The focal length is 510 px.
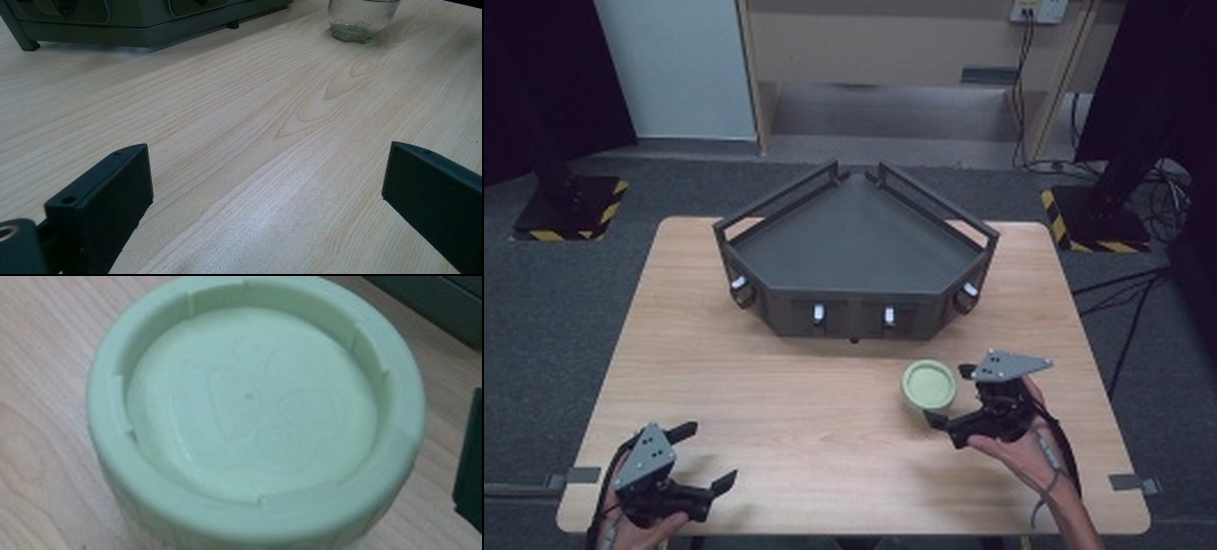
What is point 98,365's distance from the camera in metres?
0.119

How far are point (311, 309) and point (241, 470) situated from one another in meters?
0.051

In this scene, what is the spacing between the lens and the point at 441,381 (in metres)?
0.213

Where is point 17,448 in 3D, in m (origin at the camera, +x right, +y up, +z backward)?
(-0.087, -0.014, -0.187)

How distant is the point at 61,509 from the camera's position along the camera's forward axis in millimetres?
176

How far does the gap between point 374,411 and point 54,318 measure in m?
0.159

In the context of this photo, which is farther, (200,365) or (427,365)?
(427,365)

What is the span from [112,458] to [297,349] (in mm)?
58

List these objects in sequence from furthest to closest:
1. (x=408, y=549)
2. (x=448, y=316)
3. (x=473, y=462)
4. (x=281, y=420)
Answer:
1. (x=448, y=316)
2. (x=408, y=549)
3. (x=281, y=420)
4. (x=473, y=462)

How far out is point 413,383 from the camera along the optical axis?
4.75 inches

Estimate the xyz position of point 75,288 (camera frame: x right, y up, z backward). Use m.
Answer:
(-0.081, 0.060, -0.234)

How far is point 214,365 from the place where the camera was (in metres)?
0.132

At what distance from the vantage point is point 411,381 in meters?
0.121

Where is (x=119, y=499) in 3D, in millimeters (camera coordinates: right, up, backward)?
(-28, -20, -115)

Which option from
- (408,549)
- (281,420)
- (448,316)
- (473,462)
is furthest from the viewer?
(448,316)

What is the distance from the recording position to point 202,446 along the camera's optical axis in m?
0.119

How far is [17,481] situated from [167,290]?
0.098 m

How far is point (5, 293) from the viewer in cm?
23.1

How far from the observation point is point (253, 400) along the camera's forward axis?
127 mm

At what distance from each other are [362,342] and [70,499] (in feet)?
0.374

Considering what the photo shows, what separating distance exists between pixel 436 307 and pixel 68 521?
16.7cm

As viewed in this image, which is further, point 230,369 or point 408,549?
point 408,549

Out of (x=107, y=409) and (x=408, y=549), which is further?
(x=408, y=549)
